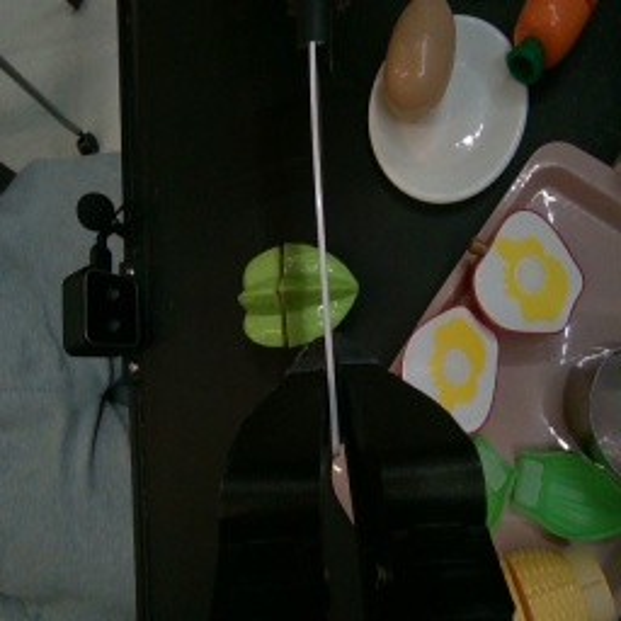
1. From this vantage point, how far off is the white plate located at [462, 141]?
262 mm.
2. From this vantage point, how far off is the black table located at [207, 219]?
310 mm.
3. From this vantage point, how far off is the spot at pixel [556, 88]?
256 mm.
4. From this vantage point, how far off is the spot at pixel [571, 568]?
200 mm.
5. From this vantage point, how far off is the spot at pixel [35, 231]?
471 mm.
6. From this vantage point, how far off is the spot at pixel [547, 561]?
202 mm.
